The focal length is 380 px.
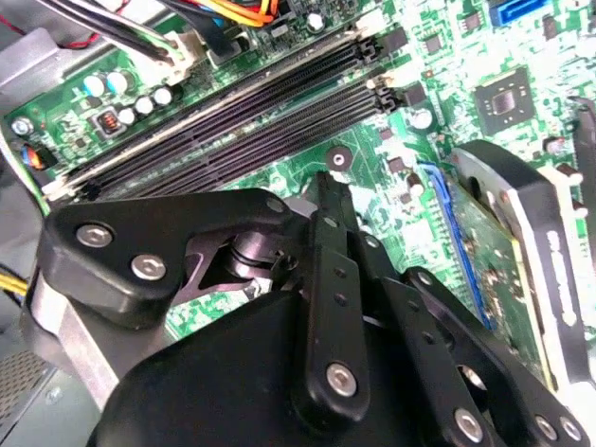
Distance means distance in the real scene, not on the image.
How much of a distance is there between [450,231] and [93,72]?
173 mm

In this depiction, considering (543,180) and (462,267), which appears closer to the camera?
(543,180)

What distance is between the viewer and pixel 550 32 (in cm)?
14.2

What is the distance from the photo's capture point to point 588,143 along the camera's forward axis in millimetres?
151

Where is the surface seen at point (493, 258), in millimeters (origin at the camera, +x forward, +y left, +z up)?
(130, -68, -12)

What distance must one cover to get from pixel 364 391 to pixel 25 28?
0.628 feet

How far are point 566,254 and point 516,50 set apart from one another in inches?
3.42

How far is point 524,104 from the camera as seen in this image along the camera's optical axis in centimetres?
15.4

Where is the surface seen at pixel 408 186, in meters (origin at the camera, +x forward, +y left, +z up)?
(0.169, -0.050, 0.017)

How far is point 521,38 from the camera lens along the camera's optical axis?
0.471 feet

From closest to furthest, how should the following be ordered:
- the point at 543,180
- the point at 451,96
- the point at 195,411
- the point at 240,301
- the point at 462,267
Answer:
the point at 195,411
the point at 543,180
the point at 451,96
the point at 462,267
the point at 240,301

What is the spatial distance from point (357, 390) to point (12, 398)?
15.4 cm

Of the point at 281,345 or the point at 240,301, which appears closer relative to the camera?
the point at 281,345

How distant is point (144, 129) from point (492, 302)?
168 millimetres

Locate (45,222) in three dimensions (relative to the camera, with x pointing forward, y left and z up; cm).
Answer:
(6.9, 4.7, 0.0)

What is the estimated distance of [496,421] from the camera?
3.43 inches

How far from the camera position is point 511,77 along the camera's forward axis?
14.9 cm

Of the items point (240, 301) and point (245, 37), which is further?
point (240, 301)

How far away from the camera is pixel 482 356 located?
0.321ft

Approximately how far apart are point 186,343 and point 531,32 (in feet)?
0.54

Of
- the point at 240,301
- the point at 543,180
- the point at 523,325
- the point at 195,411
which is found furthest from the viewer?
the point at 240,301

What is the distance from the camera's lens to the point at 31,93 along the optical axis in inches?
6.39

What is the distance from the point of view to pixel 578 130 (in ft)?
0.51
